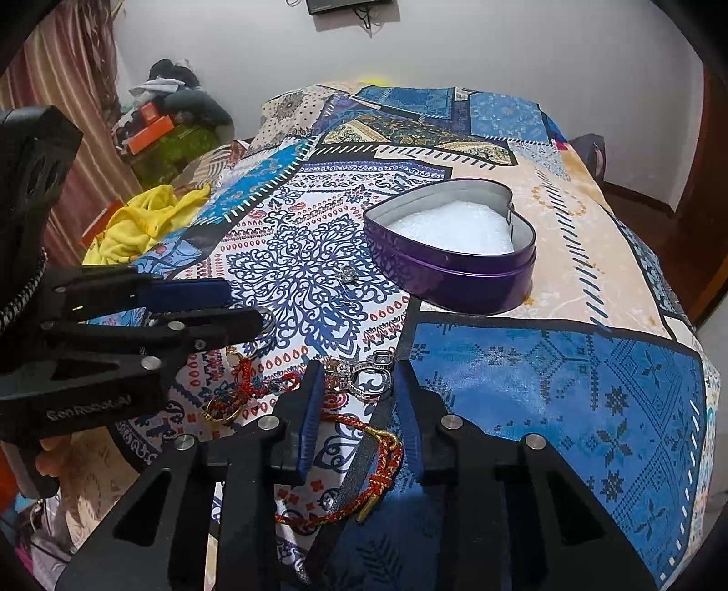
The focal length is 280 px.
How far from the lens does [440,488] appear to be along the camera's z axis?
82mm

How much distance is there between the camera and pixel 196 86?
113.1 cm

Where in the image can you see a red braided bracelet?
(382, 455)

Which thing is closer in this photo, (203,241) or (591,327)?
(591,327)

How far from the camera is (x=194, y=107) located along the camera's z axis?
3.718 feet

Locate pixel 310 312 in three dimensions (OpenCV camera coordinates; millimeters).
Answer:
(-25, 7, 159)

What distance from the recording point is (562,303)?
11.7 cm

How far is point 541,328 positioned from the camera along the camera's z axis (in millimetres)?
111

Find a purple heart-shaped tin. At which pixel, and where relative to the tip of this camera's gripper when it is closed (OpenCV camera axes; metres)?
(455, 282), offset (0.046, -0.045, -0.005)

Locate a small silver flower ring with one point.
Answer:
(348, 274)

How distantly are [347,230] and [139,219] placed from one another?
1.863 ft

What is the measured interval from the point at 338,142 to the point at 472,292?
0.898 feet

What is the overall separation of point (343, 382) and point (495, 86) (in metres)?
1.500

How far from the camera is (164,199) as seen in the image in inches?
22.43

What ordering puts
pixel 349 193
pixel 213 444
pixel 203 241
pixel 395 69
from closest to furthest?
pixel 213 444
pixel 203 241
pixel 349 193
pixel 395 69

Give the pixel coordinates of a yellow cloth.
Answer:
(141, 223)

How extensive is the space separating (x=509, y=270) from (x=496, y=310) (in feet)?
0.078

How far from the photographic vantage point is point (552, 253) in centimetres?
14.5

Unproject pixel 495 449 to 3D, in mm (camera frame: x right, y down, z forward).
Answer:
(40, 43, 65)

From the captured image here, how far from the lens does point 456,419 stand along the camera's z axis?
0.077 metres

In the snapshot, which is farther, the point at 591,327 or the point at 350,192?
the point at 350,192
